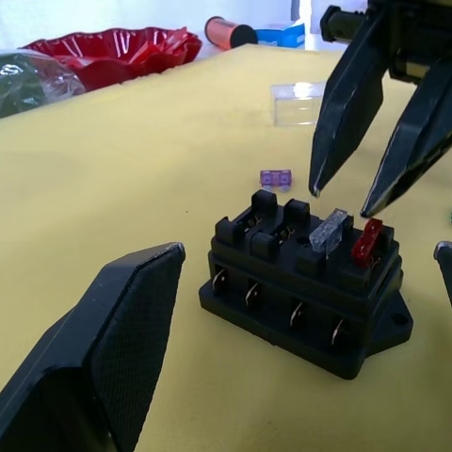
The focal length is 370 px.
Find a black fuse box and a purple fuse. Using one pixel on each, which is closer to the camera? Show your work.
Black fuse box: at (334, 313), depth ≈ 11.9 cm
Purple fuse: at (276, 178), depth ≈ 22.4 cm
Compare the depths: 11.9 < 22.4
Closer to the camera: black fuse box
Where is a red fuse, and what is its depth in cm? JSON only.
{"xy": [363, 247], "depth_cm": 11.8}
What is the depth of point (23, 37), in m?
0.63
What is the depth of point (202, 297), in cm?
14.5
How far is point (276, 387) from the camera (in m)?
0.12
